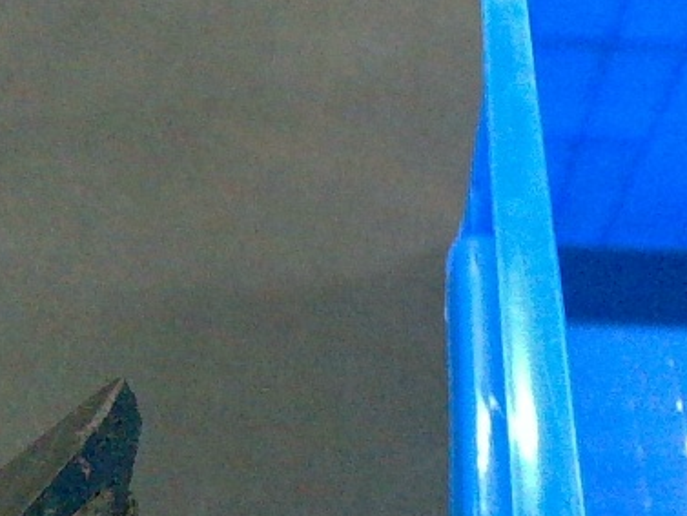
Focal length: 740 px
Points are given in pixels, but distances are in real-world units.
spatial distance point (633,462) to point (389,24): 13.8 inches
point (556,20) camera range: 10.4 inches
farther from viewpoint point (633,462) vs point (440,225): point (440,225)
point (389,24) depth value: 20.9 inches
depth at point (254,347): 14.2 inches
camera range to point (310,79): 19.4 inches
sensor-to-point (137,55) distance: 20.1 inches
point-to-point distance point (137,55)–point (440,225): 9.9 inches
